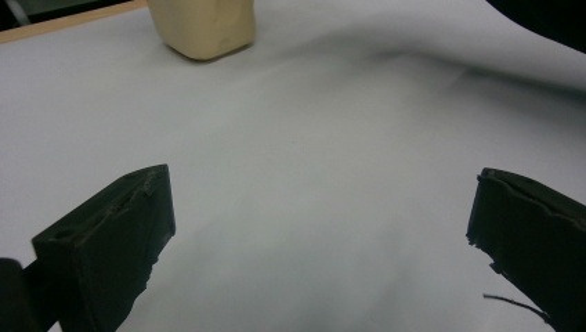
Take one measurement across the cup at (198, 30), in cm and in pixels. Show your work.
Real span ≈ 9.4 cm
Opposite edges: (158, 30), (254, 30)
Span in the image = 254 - 158 = 96 px
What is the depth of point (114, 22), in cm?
34.9
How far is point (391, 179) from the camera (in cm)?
19.5
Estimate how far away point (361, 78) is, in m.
0.279
